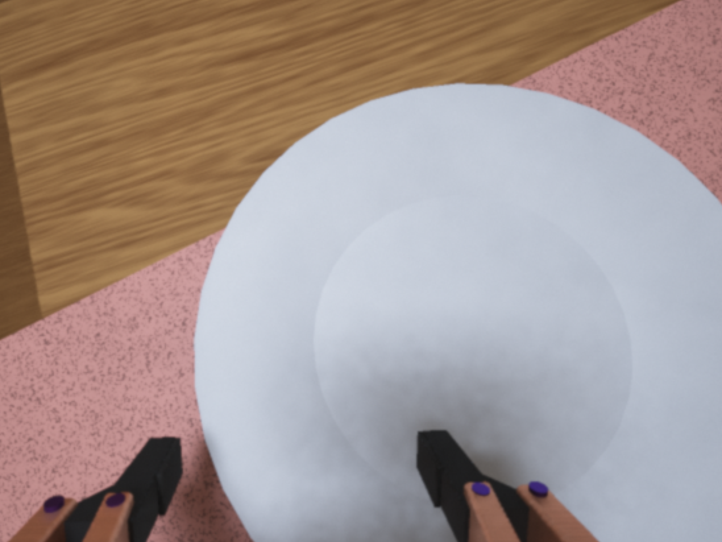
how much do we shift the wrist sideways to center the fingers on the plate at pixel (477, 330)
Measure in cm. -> 7.3 cm to the right.
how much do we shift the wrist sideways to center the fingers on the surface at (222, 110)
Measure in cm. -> 3.8 cm to the left.
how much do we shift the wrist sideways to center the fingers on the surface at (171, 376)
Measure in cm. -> 5.6 cm to the left.
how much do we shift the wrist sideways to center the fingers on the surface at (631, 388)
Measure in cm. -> 12.9 cm to the right.
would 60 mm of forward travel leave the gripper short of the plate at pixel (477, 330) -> No.
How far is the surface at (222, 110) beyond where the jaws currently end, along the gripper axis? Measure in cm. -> 9.2 cm.
